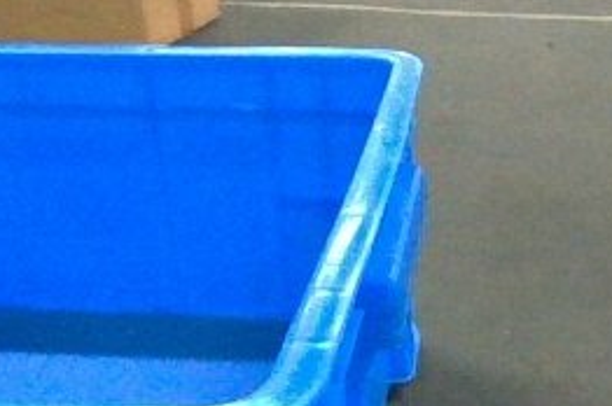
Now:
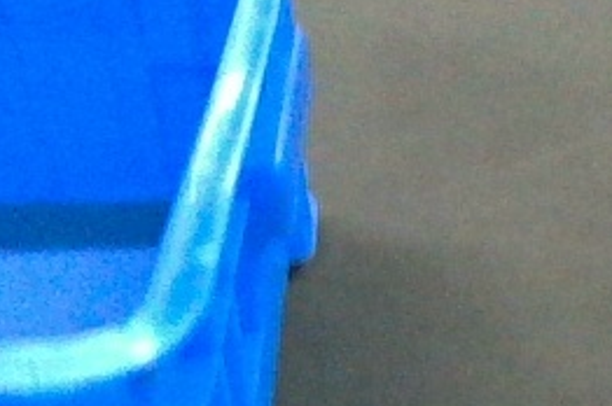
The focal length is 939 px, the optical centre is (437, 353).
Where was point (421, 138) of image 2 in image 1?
[522, 280]
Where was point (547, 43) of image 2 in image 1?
out of view
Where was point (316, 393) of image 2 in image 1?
out of view
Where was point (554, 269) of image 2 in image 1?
out of view
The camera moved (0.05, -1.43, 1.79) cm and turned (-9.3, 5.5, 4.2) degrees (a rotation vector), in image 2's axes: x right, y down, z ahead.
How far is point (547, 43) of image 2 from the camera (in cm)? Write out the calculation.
In image 1: out of view, so can't triangulate
Depth by eye ≈ 74.4 cm
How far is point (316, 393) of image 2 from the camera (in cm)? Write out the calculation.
In image 1: out of view, so can't triangulate
Depth by eye ≈ 41.4 cm
